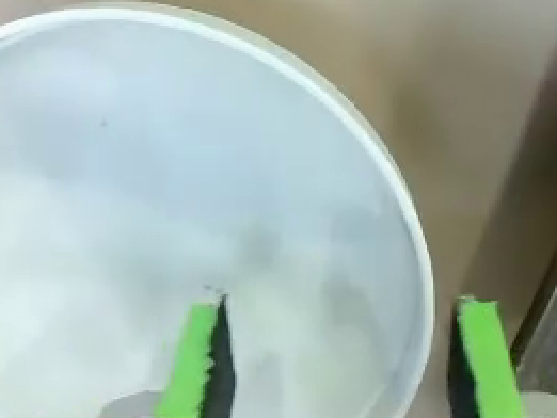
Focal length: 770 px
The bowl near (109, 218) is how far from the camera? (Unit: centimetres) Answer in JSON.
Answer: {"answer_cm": 17.6}
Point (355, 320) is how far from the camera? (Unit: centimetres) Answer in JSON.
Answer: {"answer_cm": 15.9}
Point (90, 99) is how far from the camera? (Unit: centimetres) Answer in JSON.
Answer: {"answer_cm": 16.3}
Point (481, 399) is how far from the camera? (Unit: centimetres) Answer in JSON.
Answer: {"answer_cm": 11.2}
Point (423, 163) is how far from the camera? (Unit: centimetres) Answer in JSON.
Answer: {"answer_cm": 17.4}
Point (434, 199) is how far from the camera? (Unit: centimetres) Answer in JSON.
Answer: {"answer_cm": 17.8}
